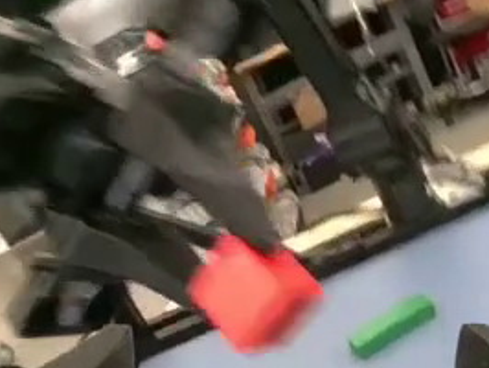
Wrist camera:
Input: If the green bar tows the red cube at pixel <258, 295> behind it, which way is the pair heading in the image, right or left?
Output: right
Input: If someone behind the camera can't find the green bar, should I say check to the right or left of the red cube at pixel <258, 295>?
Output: right
